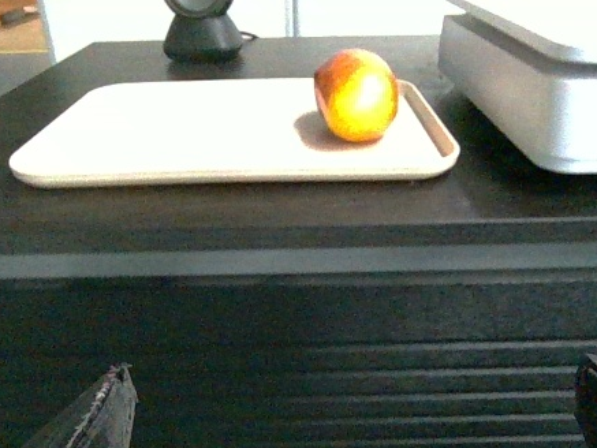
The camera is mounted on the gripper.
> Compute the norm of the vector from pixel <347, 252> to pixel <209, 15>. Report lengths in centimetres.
about 48.3 centimetres
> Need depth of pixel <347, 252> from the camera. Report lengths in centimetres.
about 32.2 centimetres
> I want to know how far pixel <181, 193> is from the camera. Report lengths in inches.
about 14.1 inches
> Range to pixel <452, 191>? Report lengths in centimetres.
about 34.5 centimetres
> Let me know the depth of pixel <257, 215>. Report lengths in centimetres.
about 32.7 centimetres
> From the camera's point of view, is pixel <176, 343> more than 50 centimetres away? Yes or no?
no
